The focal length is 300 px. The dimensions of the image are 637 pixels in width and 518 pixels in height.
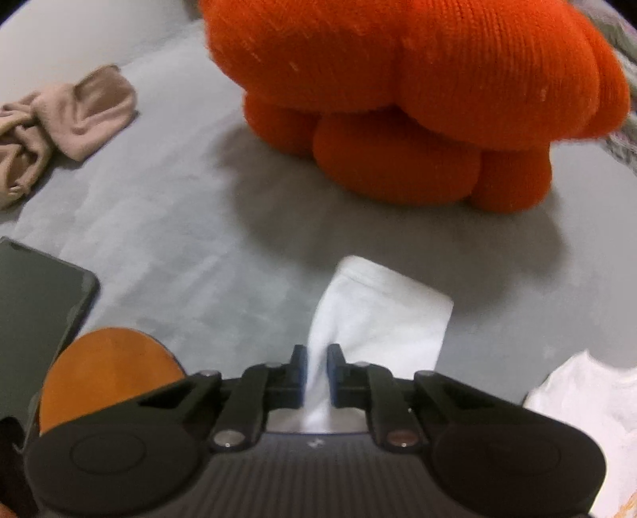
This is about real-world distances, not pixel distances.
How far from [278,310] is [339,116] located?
0.446 feet

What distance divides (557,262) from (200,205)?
0.32 m

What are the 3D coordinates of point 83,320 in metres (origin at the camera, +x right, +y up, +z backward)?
(-0.170, -0.030, -0.167)

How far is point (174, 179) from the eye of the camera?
9.65 inches

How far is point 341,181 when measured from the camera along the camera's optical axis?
0.22m

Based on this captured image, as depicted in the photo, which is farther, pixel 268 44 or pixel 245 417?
pixel 268 44

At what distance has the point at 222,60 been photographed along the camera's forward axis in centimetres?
11.6

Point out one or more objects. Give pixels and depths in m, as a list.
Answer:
- sleeve [382, 315]: 0.177 m

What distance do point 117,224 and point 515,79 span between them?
0.29 m

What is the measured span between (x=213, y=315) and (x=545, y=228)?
301 millimetres

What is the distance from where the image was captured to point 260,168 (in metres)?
0.25

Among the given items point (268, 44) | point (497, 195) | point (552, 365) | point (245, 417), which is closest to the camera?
point (245, 417)

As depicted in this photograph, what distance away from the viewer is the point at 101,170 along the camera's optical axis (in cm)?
26.3

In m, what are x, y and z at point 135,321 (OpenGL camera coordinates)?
(-0.118, -0.027, -0.169)

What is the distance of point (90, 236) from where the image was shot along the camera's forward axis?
20.9 centimetres

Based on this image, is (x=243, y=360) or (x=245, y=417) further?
(x=243, y=360)

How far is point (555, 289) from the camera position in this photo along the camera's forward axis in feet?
0.62

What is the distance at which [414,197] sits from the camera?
0.665 feet
